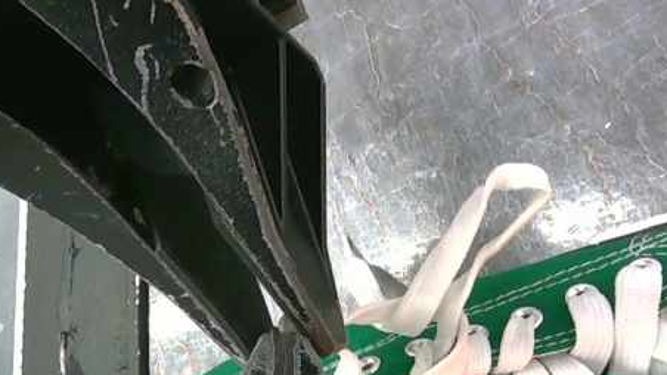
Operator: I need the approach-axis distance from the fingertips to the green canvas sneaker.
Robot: 9 millimeters.
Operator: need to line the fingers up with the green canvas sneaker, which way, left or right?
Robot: Easy: right.
